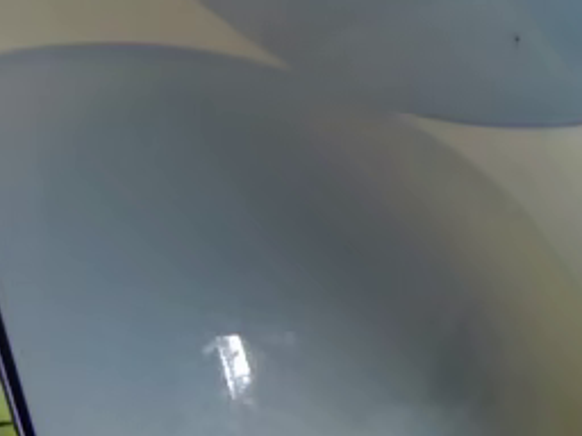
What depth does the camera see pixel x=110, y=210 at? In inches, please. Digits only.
2.7

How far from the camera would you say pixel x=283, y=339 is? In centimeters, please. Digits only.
7.1

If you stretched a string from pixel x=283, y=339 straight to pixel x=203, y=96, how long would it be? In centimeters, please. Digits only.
2.4

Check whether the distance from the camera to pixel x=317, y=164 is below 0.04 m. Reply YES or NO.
NO

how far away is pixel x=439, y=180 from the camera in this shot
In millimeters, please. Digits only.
64

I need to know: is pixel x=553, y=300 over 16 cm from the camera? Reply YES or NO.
NO

